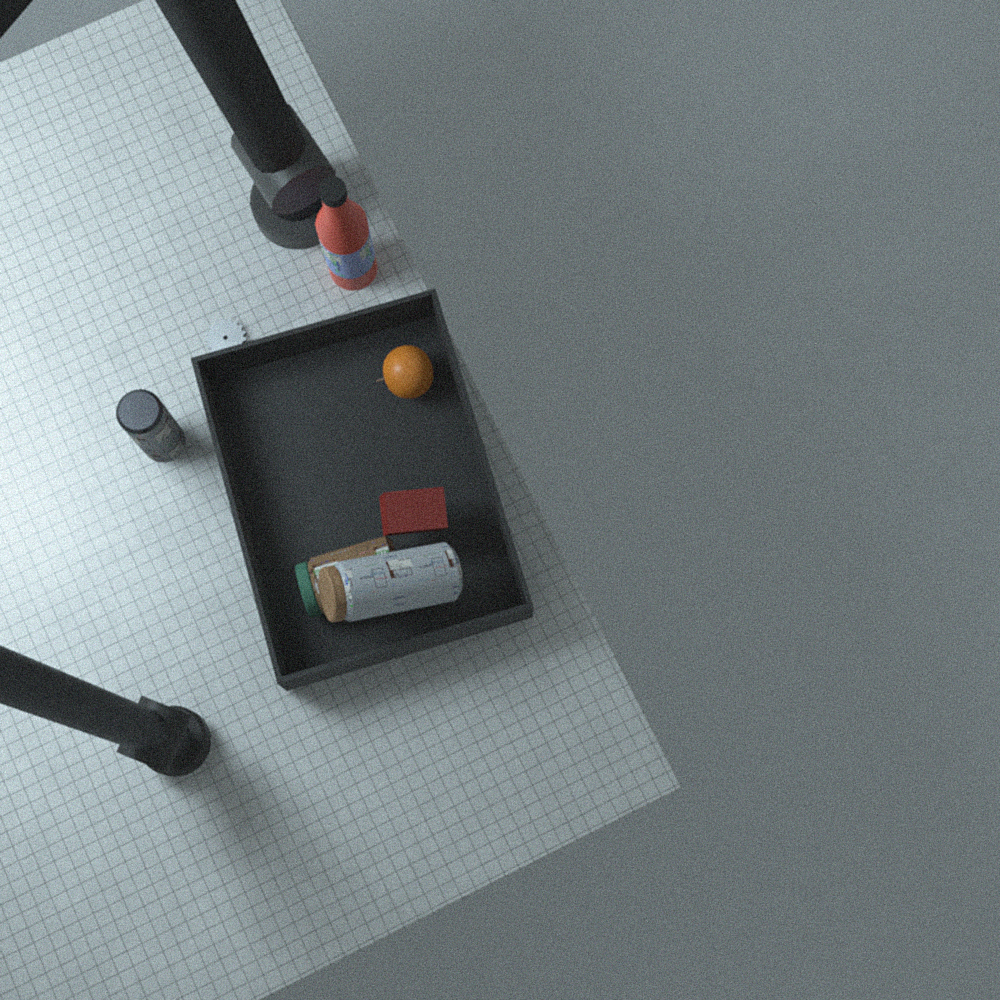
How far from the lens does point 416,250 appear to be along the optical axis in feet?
9.007

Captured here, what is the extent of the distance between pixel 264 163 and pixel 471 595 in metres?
0.549

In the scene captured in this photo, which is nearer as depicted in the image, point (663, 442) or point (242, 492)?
point (242, 492)

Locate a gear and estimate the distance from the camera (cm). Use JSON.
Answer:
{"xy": [223, 333], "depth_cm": 189.0}

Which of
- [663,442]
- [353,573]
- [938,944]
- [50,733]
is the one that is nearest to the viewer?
[353,573]

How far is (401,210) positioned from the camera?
2763mm

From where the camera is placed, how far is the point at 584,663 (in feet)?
5.908

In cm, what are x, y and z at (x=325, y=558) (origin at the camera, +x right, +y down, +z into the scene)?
(-20.0, 6.7, 176.8)

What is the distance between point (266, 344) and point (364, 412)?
0.472 ft

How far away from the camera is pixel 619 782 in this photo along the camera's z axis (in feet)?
5.803

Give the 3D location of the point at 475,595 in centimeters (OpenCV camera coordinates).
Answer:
(-2.9, 11.3, 181.7)

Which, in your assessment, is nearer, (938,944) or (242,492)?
(242,492)

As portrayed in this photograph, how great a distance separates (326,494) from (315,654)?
193 mm

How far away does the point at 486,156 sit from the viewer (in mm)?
2786

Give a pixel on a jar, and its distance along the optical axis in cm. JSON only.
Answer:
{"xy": [390, 582], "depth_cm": 168.6}

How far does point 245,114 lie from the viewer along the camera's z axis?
1606mm

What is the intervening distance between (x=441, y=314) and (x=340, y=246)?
14.4 centimetres

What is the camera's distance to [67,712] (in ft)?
4.654

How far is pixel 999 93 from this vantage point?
9.209 feet
